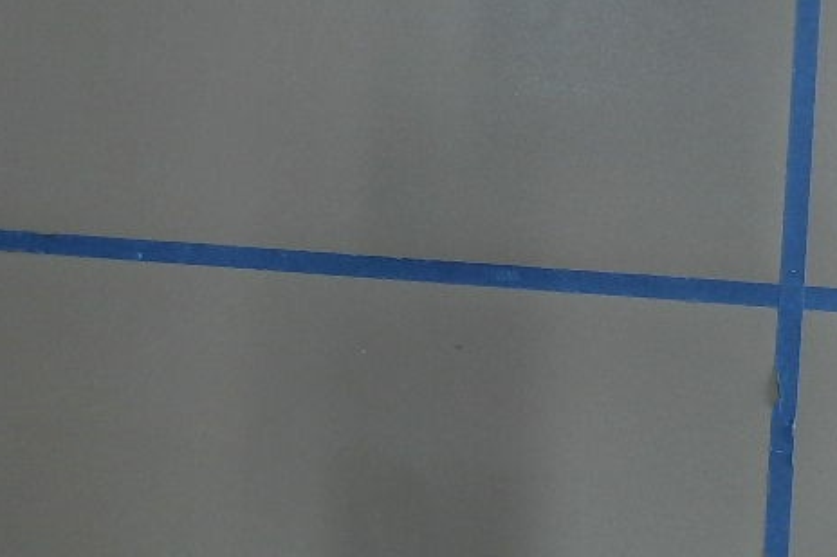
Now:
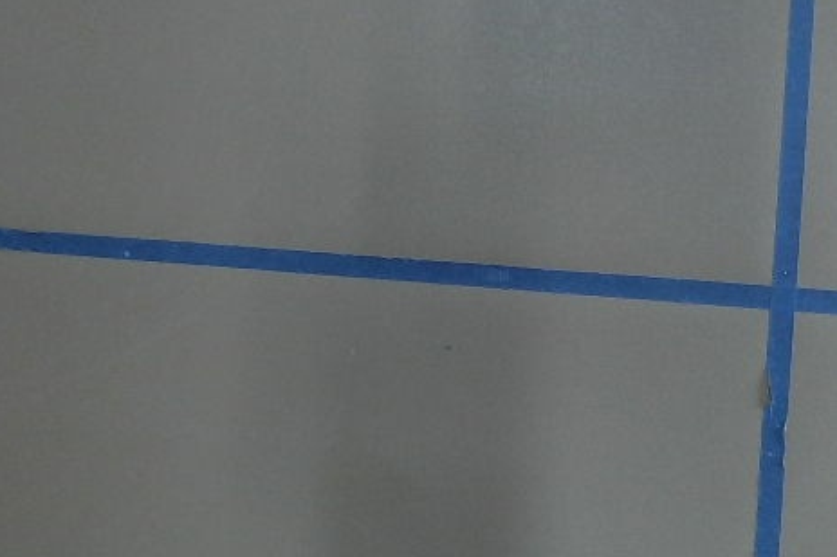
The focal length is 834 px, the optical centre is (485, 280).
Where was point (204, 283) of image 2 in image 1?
[216, 284]
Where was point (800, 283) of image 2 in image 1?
[808, 282]
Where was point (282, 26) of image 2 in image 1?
[292, 29]
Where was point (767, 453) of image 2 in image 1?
[776, 450]
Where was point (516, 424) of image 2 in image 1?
[526, 423]
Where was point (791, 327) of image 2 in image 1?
[799, 325]
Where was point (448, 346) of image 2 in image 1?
[458, 346]
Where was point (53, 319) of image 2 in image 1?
[66, 321]
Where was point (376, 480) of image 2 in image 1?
[387, 479]
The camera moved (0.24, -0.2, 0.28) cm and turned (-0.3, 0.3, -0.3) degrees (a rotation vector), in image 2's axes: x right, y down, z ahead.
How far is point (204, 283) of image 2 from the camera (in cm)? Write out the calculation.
In image 1: (216, 284)
Lens distortion: small
With the camera's turn undone = (216, 284) rotated by (0.3, -0.3, 0.3) degrees = (211, 278)
Shift in x = 211 − 204 = 7 px, too small to triangulate
Depth ≈ 37.4 cm
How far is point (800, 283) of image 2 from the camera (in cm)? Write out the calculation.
In image 1: (808, 282)
Lens distortion: small
With the camera's turn undone = (808, 282) rotated by (0.3, -0.3, 0.3) degrees = (803, 279)
Shift in y = 279 − 283 = -4 px, too small to triangulate
Depth ≈ 35.5 cm
